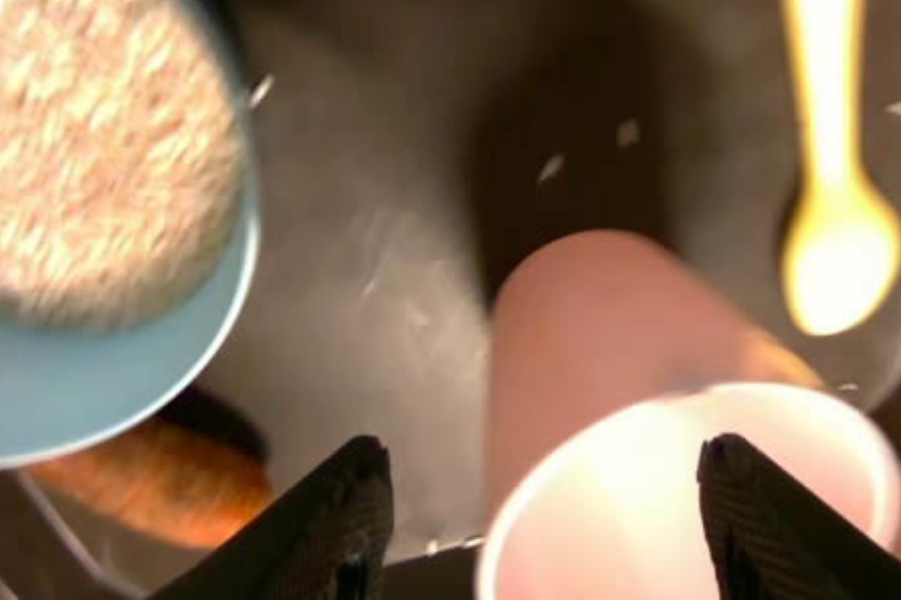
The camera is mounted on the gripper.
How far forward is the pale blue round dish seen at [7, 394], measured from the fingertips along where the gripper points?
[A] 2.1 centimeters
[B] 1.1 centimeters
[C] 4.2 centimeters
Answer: [C]
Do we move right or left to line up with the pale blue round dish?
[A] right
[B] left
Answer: [B]
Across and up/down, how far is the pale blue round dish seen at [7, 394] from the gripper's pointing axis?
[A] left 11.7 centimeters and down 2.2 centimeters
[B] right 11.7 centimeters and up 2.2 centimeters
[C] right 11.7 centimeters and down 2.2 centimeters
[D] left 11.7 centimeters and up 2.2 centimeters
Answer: [A]
